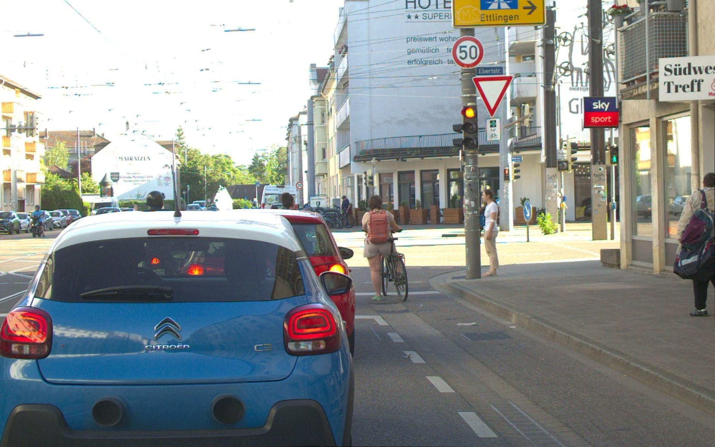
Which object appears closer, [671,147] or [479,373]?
[479,373]

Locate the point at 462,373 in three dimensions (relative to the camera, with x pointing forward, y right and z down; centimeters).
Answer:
(1183, 99, 143)

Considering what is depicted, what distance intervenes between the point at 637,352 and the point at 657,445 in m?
3.73

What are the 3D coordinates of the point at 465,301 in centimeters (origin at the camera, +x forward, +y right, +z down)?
(1997, 173, 127)

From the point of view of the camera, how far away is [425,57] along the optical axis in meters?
74.0

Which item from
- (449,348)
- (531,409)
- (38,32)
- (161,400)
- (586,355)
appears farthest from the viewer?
(38,32)

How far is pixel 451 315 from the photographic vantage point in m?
17.5

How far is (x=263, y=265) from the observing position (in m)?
5.72

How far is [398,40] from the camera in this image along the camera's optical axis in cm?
7385

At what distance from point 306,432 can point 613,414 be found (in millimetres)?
4112

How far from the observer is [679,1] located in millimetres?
19000

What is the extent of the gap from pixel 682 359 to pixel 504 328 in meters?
4.51

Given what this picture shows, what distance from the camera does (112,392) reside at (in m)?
5.54

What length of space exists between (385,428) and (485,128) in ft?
218

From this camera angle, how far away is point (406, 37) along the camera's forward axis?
73.9 meters

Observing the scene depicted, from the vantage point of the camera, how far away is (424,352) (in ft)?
43.9

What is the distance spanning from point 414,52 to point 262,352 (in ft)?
227

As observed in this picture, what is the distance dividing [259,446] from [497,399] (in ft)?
16.3

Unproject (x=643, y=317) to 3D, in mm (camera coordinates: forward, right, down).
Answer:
(14728, 3331, 1127)

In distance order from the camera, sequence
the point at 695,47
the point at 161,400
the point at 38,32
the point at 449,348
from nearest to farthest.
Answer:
the point at 161,400 < the point at 449,348 < the point at 695,47 < the point at 38,32

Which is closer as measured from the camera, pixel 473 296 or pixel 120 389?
pixel 120 389

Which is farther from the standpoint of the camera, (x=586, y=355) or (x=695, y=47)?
(x=695, y=47)

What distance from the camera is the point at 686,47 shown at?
19.0m
